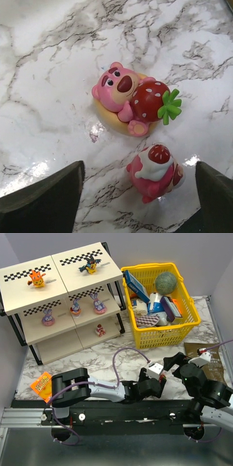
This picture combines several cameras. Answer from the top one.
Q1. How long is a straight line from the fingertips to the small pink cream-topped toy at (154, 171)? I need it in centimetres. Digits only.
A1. 1.4

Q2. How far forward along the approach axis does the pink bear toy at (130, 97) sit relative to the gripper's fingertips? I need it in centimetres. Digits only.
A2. 5.1

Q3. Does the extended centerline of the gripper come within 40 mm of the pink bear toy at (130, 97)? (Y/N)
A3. Y

